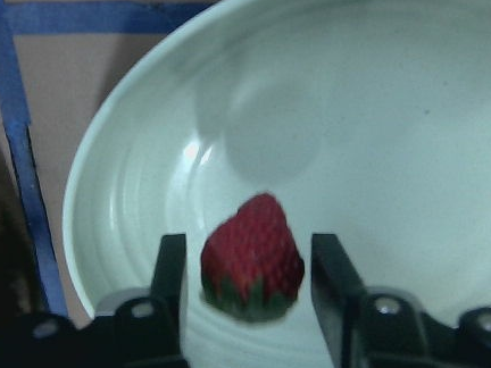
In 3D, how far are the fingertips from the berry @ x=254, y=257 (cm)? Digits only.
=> 1.9
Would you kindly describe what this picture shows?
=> A red strawberry-like fruit with green at one end sits between two dark gripper fingers over a pale round dish, with strips of blue tape on the brownish surface beside it.
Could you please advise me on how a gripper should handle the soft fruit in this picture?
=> Please close the fingers gently around its sides, using only light pressure so that it doesn't get bruised.
